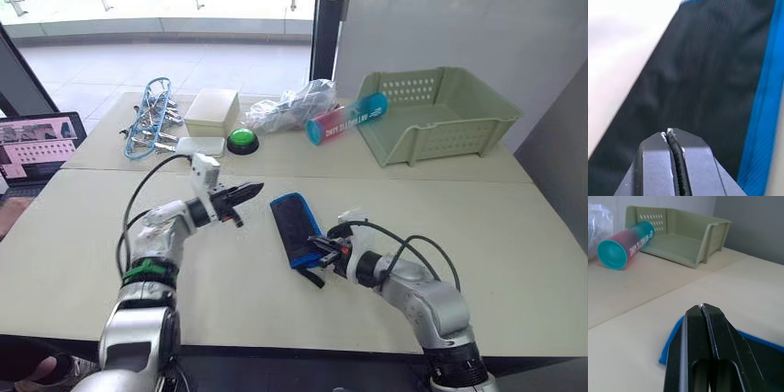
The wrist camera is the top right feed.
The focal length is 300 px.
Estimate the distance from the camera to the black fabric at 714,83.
15.2 cm.

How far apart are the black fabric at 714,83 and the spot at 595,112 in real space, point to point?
7.2 cm.

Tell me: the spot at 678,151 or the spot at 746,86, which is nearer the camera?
The spot at 678,151.

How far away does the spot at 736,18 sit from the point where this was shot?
17.8 cm.

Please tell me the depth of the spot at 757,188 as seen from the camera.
11.1 cm.

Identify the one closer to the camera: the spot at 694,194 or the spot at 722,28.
The spot at 694,194.

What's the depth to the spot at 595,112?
17.3 cm.

